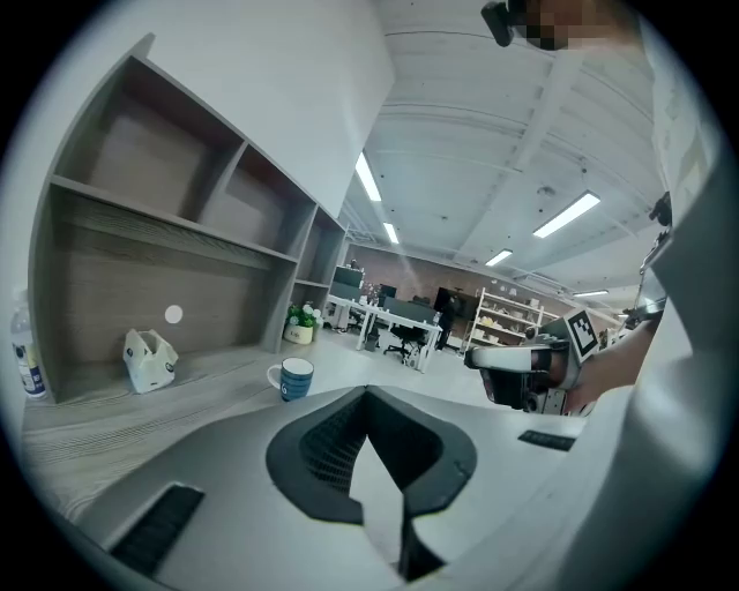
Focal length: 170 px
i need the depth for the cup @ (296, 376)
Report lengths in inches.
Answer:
13.9 in.
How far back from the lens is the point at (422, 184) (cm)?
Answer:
255.4 cm.
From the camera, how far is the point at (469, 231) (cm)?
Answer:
356.5 cm.
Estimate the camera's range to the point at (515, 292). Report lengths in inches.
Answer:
179.4 in.
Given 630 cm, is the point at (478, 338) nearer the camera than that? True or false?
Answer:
True.
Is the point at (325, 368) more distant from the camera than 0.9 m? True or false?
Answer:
False.
